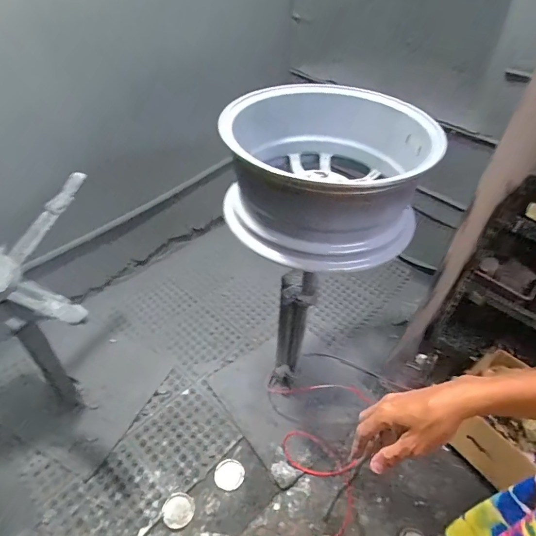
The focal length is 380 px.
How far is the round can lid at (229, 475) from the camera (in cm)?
131.9
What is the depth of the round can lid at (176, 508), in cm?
123.1
